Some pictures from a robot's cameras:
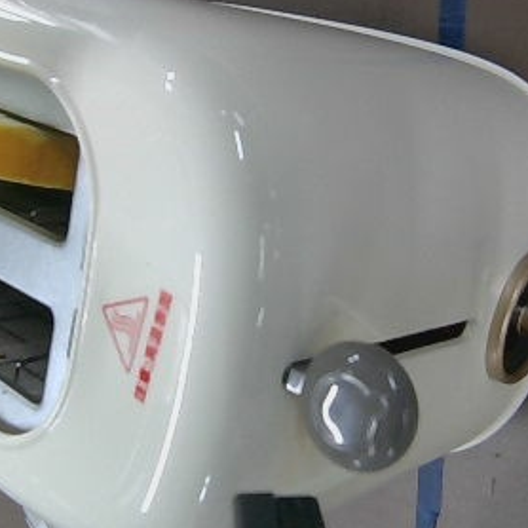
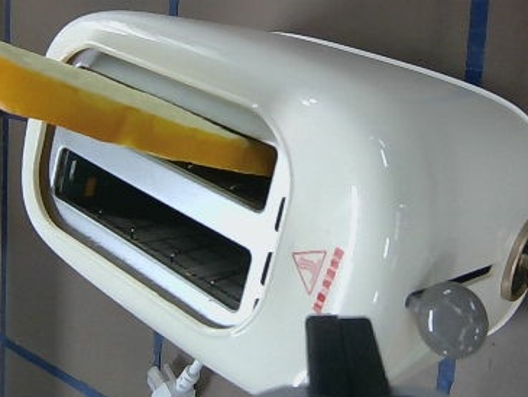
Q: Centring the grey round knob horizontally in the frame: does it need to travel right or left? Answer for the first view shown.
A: left
